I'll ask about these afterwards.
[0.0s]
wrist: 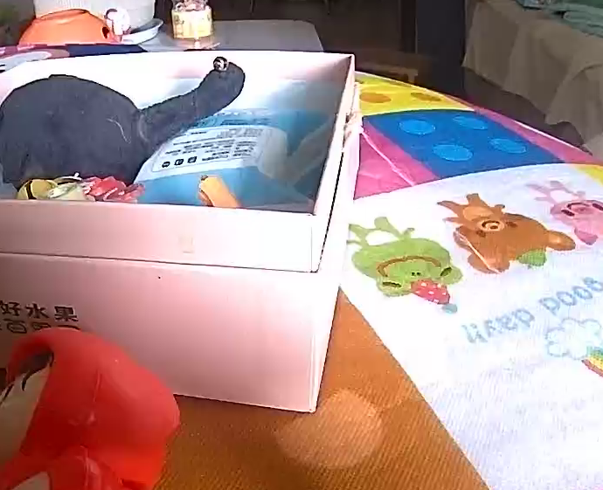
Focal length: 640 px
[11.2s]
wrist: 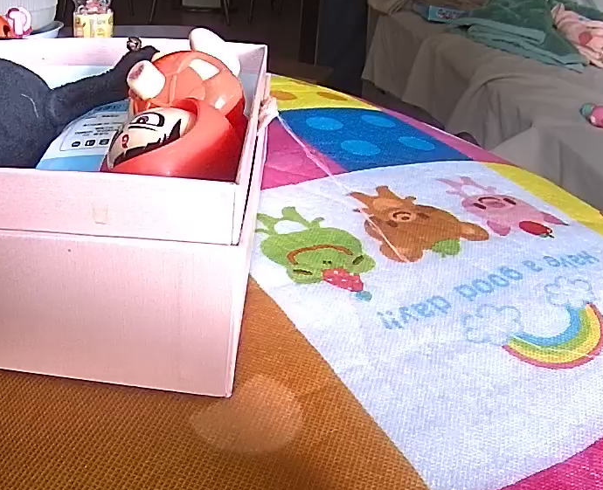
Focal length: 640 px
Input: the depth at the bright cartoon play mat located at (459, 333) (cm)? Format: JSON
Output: {"answer_cm": 23.2}
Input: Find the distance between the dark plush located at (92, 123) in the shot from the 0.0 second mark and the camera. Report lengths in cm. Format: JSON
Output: {"answer_cm": 27.9}
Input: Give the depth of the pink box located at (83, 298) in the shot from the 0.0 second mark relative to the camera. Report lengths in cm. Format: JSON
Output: {"answer_cm": 18.7}
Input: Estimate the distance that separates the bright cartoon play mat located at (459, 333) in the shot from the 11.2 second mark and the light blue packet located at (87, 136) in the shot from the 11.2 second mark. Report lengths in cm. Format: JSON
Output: {"answer_cm": 16.6}
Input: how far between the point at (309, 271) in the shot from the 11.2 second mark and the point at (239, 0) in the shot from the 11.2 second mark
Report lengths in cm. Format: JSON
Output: {"answer_cm": 405.3}
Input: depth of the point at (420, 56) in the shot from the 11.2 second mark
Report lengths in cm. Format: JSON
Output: {"answer_cm": 151.3}
